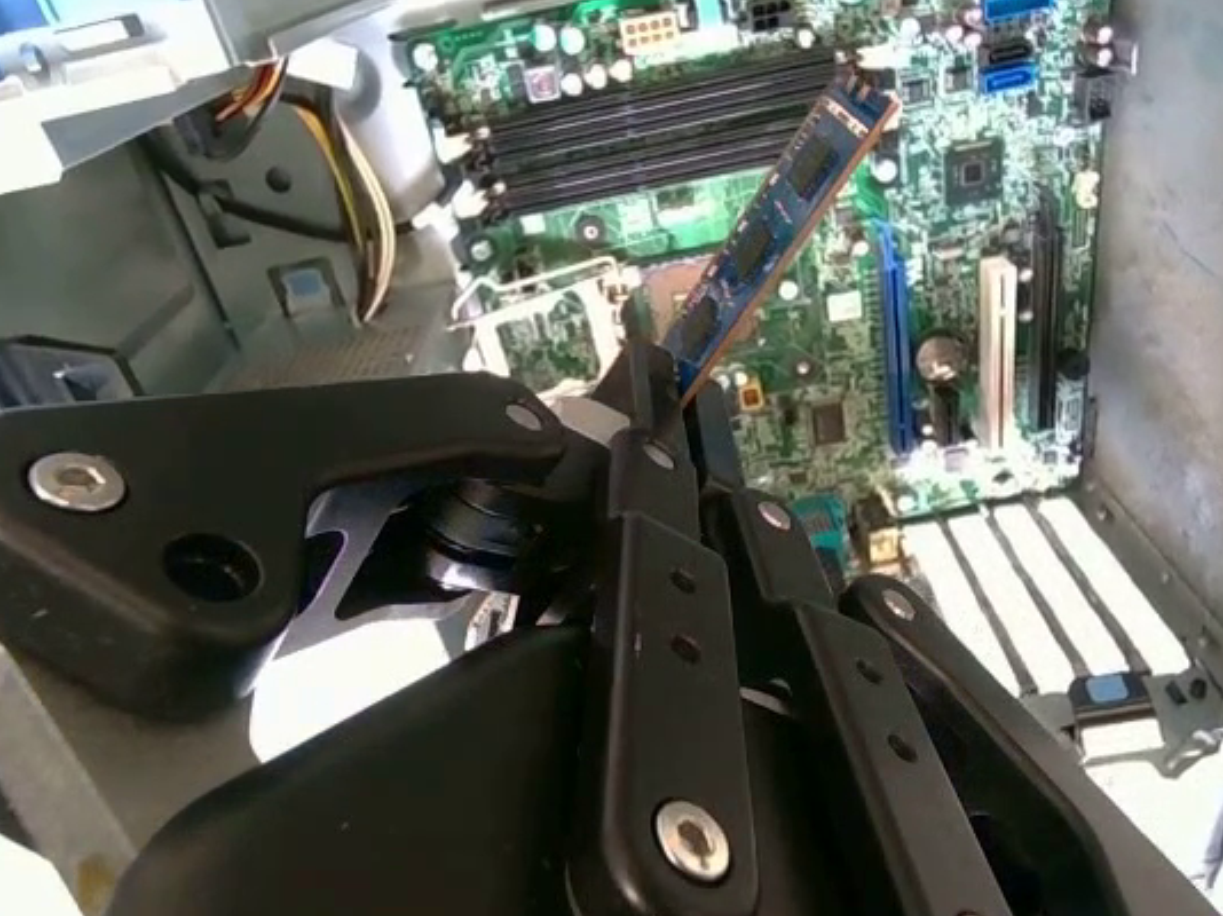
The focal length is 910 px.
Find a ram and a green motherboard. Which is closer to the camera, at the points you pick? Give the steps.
Ram: pixel (777, 227), depth ≈ 14.7 cm
Green motherboard: pixel (811, 319), depth ≈ 37.0 cm
Comparison: 14.7 < 37.0
Closer to the camera: ram
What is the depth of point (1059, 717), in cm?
31.5
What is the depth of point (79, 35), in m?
0.178
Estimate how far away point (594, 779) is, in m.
0.066
